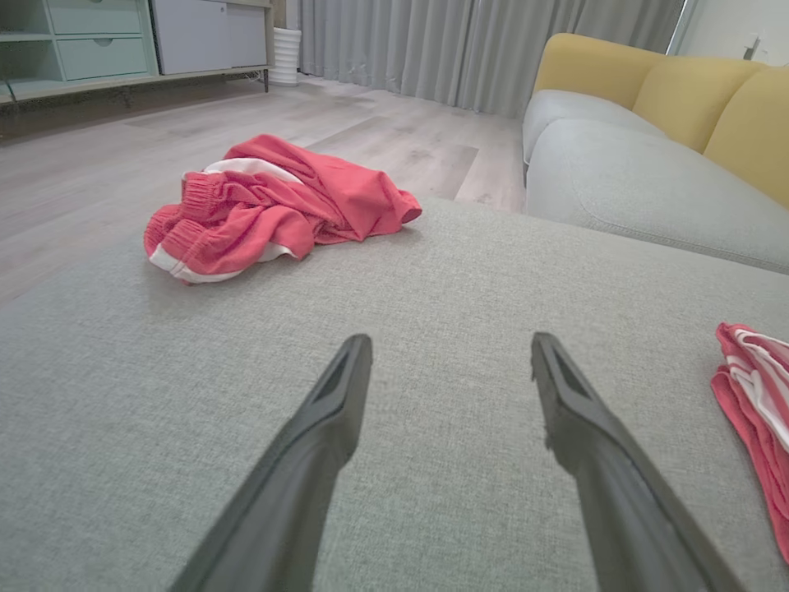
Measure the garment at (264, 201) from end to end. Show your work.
Actual span ≈ 18.3 cm
Endpoints: (144, 235), (374, 171)
Span in the image = √((374 - 144)² + (235 - 171)²) = 239 px
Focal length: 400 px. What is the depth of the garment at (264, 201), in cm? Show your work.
Distance from the camera = focal length · actual span / span in the image = 400 · 18.3 / 239 = 30.6 cm
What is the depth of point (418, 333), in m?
0.259
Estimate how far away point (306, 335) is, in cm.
24.5
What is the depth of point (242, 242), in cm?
27.6
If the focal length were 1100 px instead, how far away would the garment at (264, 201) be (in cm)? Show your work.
Distance from the camera = focal length · actual span / span in the image = 1100 · 18.3 / 239 = 84.2 cm
